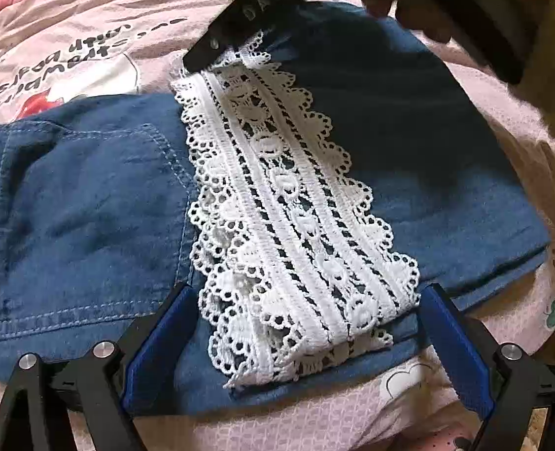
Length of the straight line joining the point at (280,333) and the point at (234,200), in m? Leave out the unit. 0.053
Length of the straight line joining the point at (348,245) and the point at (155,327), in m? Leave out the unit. 0.075
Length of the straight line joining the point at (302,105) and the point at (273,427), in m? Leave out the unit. 0.149
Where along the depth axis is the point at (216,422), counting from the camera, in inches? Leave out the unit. 4.0
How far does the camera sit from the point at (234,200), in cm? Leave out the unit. 11.8
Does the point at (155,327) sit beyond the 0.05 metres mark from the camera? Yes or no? yes
